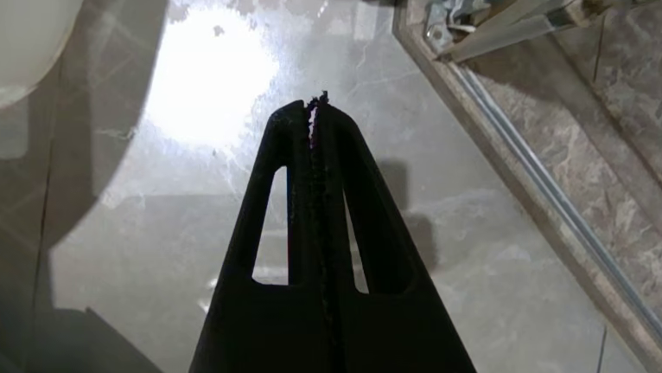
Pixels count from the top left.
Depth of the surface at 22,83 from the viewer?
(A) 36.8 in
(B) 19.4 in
(B) 19.4 in
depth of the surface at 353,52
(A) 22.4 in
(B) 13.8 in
(A) 22.4 in
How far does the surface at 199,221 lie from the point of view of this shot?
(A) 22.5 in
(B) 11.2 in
(A) 22.5 in
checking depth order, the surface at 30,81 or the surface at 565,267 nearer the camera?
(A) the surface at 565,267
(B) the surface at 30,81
(B) the surface at 30,81
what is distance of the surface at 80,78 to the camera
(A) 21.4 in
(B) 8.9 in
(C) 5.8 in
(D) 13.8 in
(A) 21.4 in
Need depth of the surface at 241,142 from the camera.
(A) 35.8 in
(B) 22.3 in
(B) 22.3 in
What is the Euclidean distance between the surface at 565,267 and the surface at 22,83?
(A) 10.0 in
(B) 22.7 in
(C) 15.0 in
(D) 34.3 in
(B) 22.7 in
